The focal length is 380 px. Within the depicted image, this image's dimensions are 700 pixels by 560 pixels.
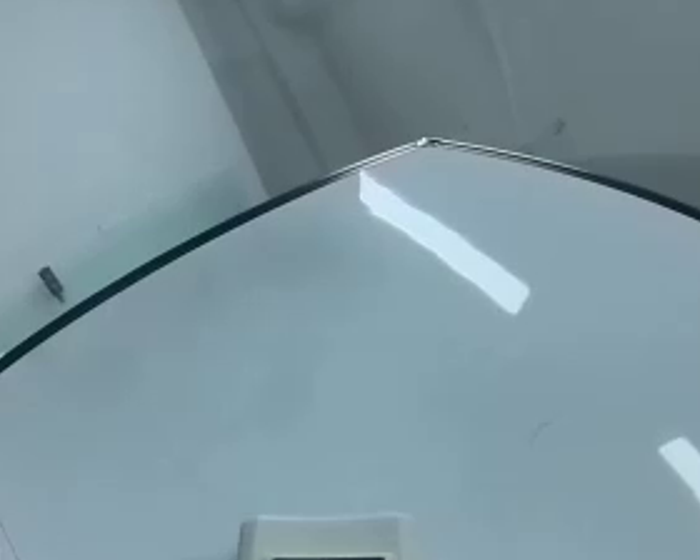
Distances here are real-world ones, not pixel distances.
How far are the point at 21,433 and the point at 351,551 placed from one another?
23.7 centimetres

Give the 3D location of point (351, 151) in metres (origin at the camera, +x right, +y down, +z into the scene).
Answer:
(0.014, -0.997, 3.045)

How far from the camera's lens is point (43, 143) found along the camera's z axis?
70.63 inches

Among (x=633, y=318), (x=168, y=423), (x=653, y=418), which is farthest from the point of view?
(x=633, y=318)

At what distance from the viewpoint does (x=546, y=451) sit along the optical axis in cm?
13.0

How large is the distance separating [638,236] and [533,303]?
14.2 centimetres

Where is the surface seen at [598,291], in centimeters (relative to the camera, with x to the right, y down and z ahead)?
(14.9, -0.1, 21.4)

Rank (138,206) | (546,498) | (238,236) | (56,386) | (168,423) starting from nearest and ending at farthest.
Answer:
(546,498)
(168,423)
(56,386)
(238,236)
(138,206)

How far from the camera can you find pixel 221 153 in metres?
2.443

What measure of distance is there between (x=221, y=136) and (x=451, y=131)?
140.5 cm

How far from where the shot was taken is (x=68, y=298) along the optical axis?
1864 millimetres

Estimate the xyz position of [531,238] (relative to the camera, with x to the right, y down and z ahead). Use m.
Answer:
(0.131, -0.035, 0.275)

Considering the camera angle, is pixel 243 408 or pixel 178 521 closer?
pixel 178 521

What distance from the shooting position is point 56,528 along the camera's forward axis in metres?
0.122

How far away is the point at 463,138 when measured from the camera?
2.346m

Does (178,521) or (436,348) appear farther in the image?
(436,348)

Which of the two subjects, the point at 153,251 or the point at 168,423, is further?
the point at 153,251

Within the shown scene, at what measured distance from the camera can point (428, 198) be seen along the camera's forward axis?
354 mm

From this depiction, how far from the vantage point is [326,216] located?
0.351 metres

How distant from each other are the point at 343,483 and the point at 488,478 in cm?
5.6

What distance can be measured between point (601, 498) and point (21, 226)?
8.129 ft

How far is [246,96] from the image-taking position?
2.536 metres

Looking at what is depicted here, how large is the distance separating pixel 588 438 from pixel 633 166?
2.137 m
